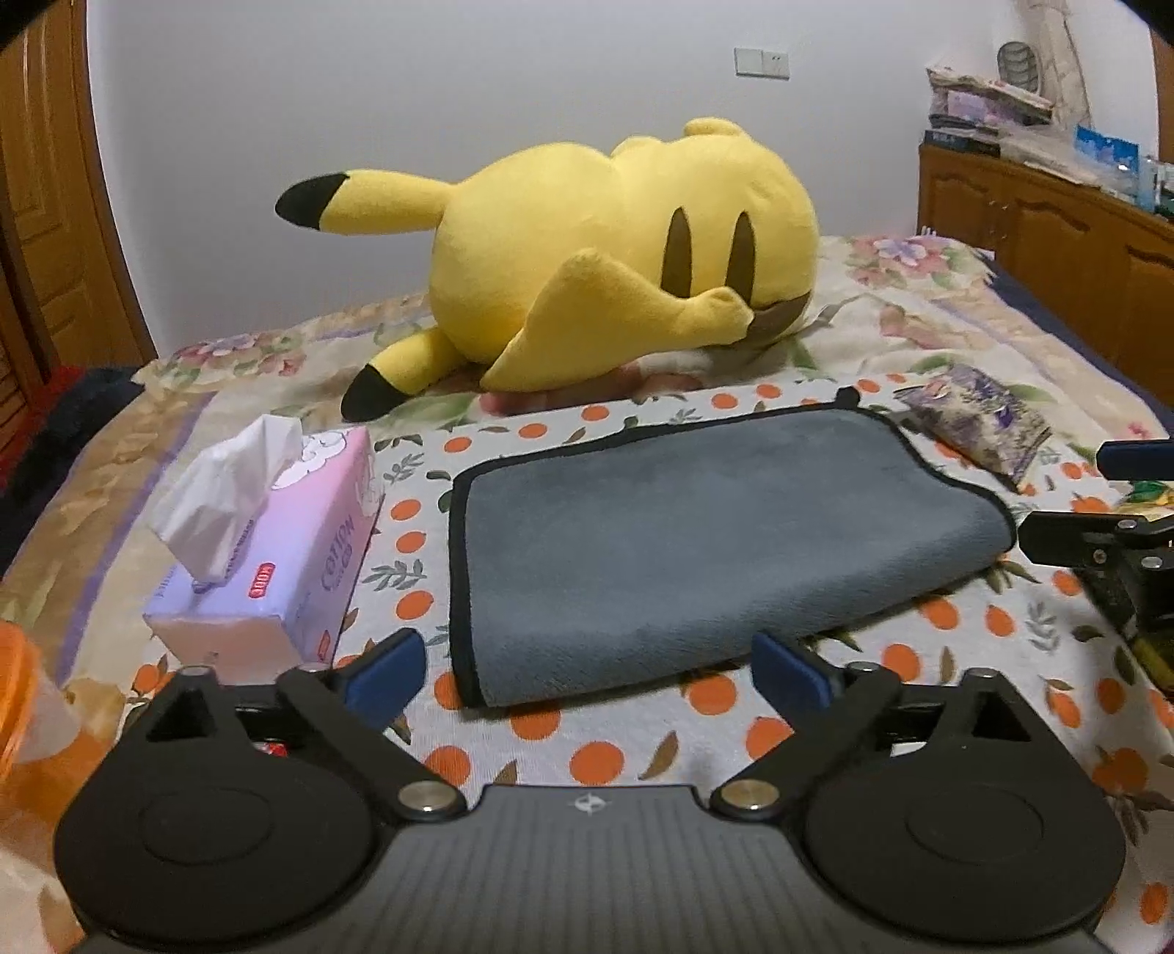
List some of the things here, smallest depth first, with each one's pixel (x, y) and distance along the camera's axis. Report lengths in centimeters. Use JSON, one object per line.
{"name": "pink tissue box", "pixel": [282, 605], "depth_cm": 20.0}
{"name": "gray cloth", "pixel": [638, 555], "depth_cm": 26.1}
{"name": "purple snack packet", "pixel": [968, 409], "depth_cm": 32.2}
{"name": "yellow Pikachu plush toy", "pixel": [553, 266], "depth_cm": 40.7}
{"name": "white light switch", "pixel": [755, 62], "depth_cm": 109.5}
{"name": "wooden door", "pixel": [959, 197], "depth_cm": 118.3}

